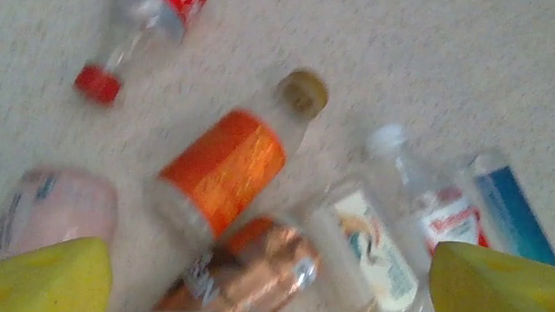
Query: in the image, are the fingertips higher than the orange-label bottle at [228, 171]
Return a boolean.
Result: false
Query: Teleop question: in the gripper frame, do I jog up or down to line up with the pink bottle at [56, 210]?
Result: down
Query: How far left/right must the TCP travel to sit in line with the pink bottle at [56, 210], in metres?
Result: left 0.116 metres
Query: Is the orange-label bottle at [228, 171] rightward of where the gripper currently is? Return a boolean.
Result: false
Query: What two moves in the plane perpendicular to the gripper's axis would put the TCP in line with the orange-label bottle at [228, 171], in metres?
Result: left 0.026 metres and down 0.091 metres
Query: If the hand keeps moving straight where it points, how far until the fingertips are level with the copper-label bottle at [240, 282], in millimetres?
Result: ~112 millimetres
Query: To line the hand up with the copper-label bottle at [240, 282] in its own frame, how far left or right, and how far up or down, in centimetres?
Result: left 1.6 centimetres and down 13.7 centimetres
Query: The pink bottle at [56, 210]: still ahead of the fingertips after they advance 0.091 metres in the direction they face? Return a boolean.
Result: true
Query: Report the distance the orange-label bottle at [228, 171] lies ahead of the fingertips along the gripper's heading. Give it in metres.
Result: ~0.159 metres
